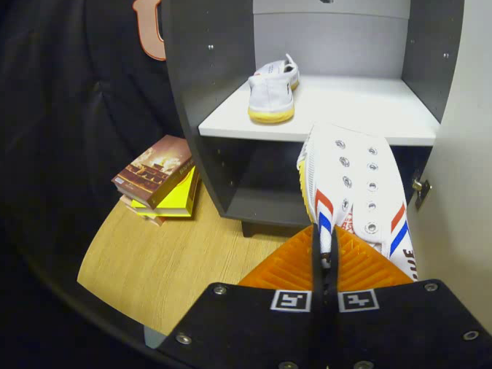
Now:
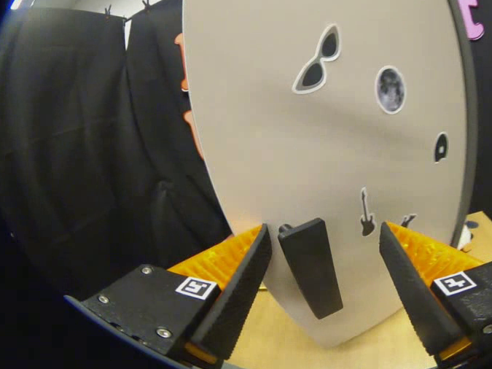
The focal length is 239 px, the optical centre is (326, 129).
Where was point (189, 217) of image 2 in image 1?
[123, 122]
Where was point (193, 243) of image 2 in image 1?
[127, 156]
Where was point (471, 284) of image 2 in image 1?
on the gripper
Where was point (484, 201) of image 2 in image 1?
hidden
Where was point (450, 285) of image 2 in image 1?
on the gripper
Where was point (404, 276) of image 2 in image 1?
on the gripper
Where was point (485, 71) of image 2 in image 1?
out of view
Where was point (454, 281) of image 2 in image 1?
on the gripper
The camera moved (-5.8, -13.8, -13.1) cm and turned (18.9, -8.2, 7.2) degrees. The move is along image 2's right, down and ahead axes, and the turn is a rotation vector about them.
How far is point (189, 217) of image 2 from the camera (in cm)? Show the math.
Same point in image 1: (123, 122)
Lens distortion: too large to triangulate
Depth ≈ 86.6 cm
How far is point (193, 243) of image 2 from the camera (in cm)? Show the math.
Same point in image 1: (127, 156)
Lens distortion: too large to triangulate
Depth ≈ 87.6 cm
